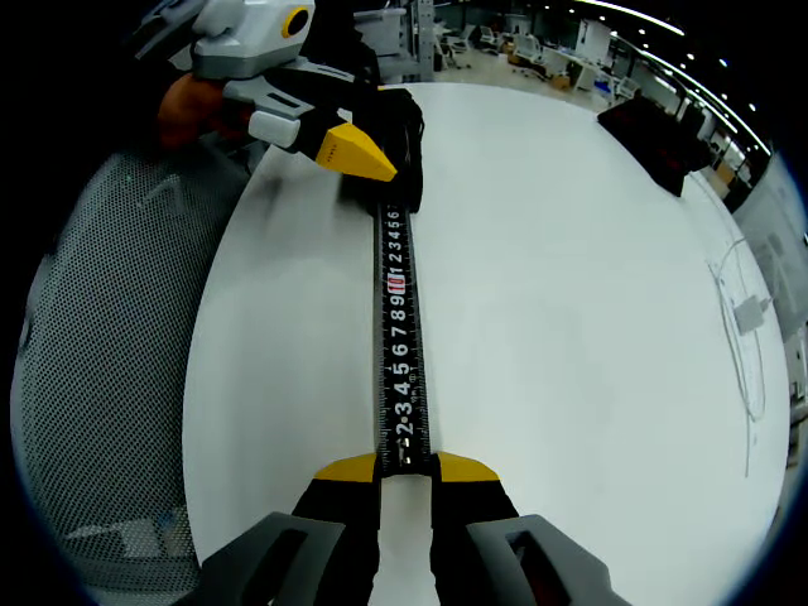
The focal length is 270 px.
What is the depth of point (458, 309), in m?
0.154
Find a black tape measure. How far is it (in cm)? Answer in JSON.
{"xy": [405, 451], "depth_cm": 10.7}
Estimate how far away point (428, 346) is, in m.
0.147
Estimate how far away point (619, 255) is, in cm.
16.4
